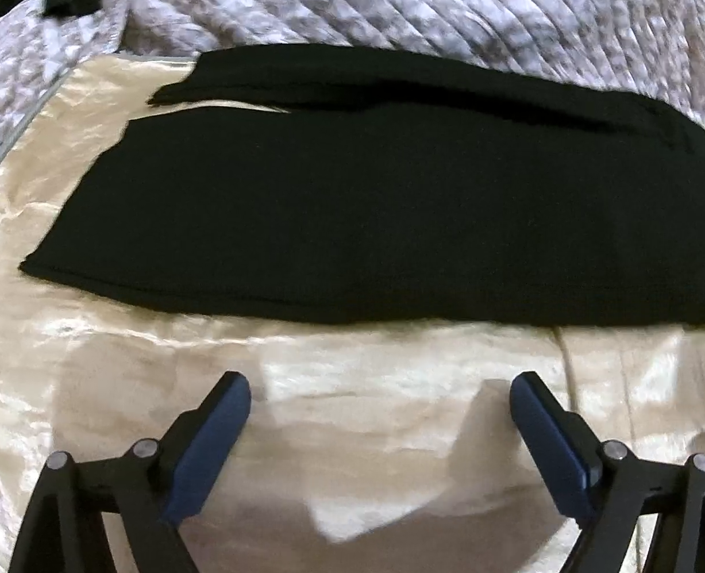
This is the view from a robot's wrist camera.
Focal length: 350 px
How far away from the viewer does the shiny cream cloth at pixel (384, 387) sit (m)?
Roughly 0.118 meters.
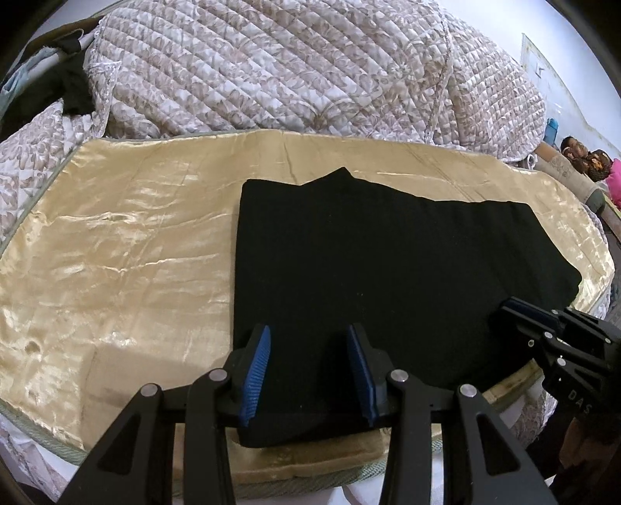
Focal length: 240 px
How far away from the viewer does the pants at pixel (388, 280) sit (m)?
Roughly 0.153 meters.
